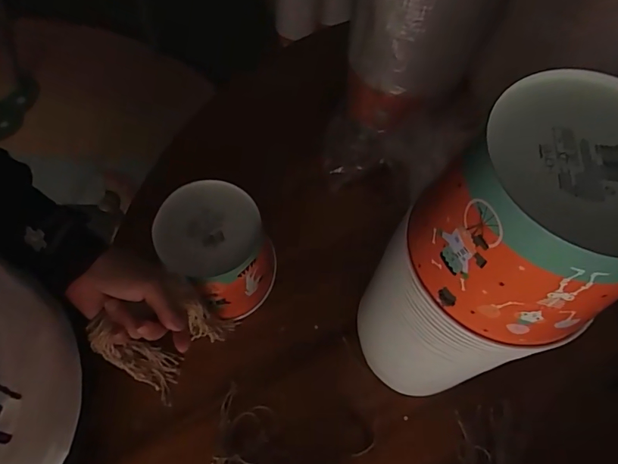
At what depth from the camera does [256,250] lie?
540 mm

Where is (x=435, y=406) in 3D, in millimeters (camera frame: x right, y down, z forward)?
(164, 228, 581)

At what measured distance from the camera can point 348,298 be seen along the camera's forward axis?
64.2 cm

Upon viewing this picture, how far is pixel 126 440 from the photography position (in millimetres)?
539

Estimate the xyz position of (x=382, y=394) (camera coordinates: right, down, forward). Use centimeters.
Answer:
(9.7, 21.4, 58.7)

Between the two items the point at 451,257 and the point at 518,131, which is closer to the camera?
the point at 518,131

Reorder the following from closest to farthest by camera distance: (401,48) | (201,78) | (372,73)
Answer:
(401,48) < (372,73) < (201,78)

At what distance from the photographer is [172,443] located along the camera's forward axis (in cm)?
54.7

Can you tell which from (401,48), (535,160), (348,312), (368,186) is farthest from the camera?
(368,186)

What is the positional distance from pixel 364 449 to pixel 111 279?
376 millimetres

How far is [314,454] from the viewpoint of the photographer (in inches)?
21.84

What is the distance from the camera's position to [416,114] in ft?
2.124

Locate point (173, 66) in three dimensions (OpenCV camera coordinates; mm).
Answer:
(-498, -609, 1641)

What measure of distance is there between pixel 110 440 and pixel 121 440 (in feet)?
0.039

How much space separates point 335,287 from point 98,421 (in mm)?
344

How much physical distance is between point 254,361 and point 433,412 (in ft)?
0.799

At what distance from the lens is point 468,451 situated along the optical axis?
55.7cm

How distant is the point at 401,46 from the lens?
49.9 centimetres

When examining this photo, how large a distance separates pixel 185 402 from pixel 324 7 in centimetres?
148.0

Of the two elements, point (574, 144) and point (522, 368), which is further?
point (522, 368)

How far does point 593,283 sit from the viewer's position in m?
0.248

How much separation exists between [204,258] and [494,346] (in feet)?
1.156

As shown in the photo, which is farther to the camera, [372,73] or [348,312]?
[348,312]
